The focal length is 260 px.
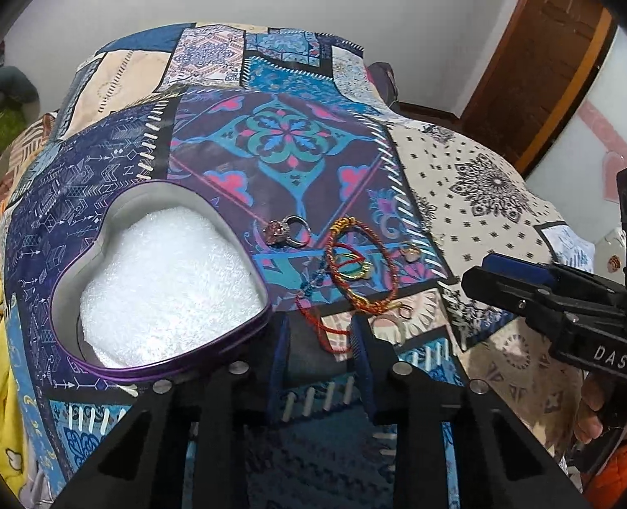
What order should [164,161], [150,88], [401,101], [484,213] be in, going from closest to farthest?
[164,161], [484,213], [150,88], [401,101]

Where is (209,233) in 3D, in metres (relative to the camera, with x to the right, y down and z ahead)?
(-0.048, -0.010, 0.114)

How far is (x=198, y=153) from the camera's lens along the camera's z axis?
0.167m

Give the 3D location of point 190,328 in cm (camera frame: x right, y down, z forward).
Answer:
(-4.7, 2.9, 8.8)

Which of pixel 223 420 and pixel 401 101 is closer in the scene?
pixel 223 420

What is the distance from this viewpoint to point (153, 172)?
0.509 ft

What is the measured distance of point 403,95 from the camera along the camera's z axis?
4.999 feet

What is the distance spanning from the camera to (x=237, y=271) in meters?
0.105

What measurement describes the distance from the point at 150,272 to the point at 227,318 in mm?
44

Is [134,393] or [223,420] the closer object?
[223,420]

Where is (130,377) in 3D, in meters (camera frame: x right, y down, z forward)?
(-0.070, 0.046, 0.071)

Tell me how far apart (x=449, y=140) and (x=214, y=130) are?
0.264 m

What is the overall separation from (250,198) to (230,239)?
6.1 centimetres

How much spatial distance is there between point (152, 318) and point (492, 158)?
359 millimetres

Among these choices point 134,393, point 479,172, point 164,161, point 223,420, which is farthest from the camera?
point 479,172

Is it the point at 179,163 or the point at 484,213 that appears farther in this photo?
the point at 484,213

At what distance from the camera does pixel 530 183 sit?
32.65 inches

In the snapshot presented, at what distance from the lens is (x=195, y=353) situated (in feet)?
0.261

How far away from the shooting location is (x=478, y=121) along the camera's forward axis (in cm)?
150.6

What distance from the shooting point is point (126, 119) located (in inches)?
6.26

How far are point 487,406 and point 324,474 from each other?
7.6 centimetres

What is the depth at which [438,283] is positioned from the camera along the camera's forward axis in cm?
16.8

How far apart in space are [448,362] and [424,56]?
74.66 inches
